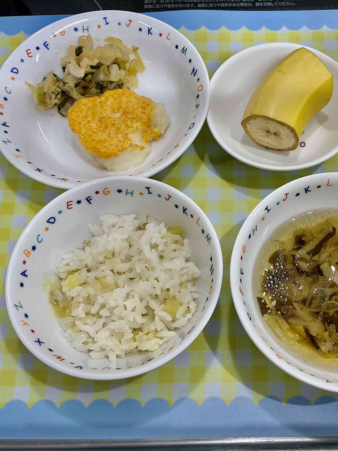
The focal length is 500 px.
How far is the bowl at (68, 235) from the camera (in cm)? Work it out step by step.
Edge pixels: (6, 277), (222, 277)
True size: about 12.4 cm
Size in the image = 222 - 6 = 216 px
Distance from the camera = focal length * true size / size in the image = 500 * 12.4 / 216 = 28.7 cm
